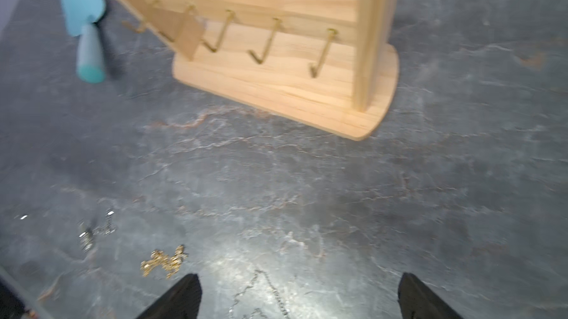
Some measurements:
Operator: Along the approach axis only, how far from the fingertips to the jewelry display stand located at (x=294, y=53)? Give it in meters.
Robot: 0.182 meters.
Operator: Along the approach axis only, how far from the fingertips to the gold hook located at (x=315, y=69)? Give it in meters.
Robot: 0.164 meters.
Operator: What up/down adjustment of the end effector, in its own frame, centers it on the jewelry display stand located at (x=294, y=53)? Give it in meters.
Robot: 0.086 meters up.
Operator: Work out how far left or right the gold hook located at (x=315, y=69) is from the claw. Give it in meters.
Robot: 0.016 meters right.
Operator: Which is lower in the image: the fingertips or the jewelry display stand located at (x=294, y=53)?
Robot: The fingertips.
